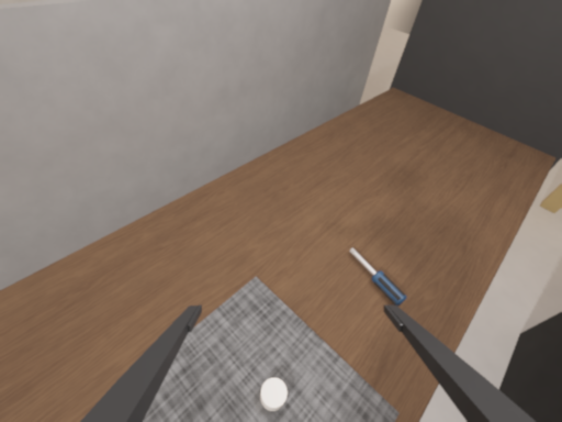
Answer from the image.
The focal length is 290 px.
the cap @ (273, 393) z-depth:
359 mm.
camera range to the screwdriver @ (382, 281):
484 mm.
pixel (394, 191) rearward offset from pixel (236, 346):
263 mm.
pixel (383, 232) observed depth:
589 mm.
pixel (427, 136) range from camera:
858 mm.
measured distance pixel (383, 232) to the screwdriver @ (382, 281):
135 mm.
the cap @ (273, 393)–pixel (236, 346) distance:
84 mm.
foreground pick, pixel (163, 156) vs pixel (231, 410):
Pixel (231, 410).
